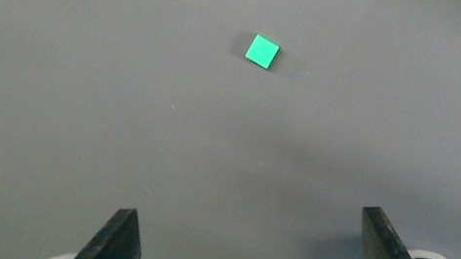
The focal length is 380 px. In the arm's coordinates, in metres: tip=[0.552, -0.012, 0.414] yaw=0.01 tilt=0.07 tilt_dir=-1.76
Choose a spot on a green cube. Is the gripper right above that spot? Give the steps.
Green cube: at (263, 50)
Spot straight below the gripper: (273, 85)
Offset right in the picture ≈ -0.012 m
Offset up in the picture ≈ 0.054 m
Picture right, in the arm's axes = (cos(yaw), sin(yaw)) = (cos(0.01), sin(0.01)) = (1.000, 0.010)
Picture up, in the arm's axes = (-sin(yaw), cos(yaw)) = (-0.010, 1.000)
Move = offset right · picture right + offset up · picture up = -0.012 · (1.000, 0.010) + 0.054 · (-0.010, 1.000) = (-0.013, 0.054) m
Target = tip + move = (0.552, -0.012) + (-0.013, 0.054) = (0.539, 0.042) m
Distance to move = √((-0.013)² + 0.054²) = 0.056 m
Lined up (within 0.02 m)? 0.056 ≥ 0.02, so no
